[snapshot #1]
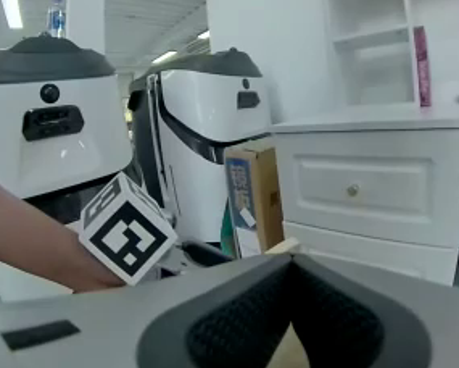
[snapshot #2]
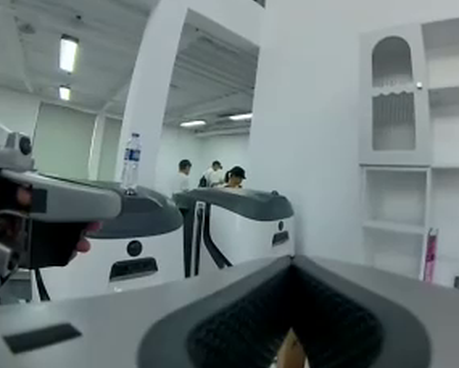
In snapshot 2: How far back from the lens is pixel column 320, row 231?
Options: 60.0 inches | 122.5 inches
60.0 inches
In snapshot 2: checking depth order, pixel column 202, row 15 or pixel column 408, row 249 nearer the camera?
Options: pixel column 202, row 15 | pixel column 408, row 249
pixel column 408, row 249
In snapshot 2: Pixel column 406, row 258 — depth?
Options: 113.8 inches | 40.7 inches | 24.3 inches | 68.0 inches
40.7 inches
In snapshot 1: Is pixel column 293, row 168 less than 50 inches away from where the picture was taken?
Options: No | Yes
Yes
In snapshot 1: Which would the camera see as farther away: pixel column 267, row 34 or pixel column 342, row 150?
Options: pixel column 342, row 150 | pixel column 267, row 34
pixel column 267, row 34
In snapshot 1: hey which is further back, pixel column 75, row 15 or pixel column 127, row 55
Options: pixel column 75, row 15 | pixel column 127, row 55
pixel column 127, row 55
